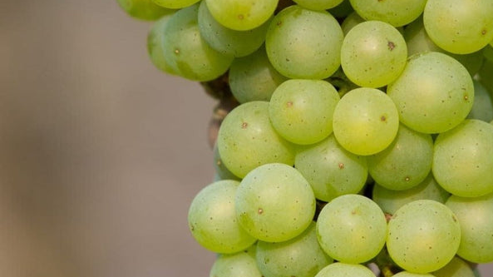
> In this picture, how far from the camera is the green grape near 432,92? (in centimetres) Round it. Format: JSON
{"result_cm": 22}
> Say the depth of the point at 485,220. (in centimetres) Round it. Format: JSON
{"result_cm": 23}
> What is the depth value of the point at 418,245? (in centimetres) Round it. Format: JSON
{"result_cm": 22}
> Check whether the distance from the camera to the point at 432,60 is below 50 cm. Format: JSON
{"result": true}
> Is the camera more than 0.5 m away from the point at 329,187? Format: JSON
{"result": false}
